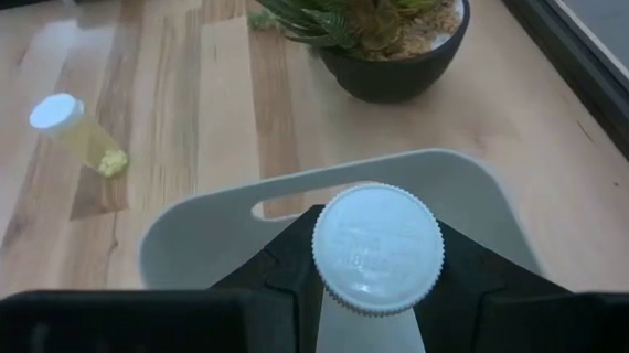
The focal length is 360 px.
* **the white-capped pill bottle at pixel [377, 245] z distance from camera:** 71 mm
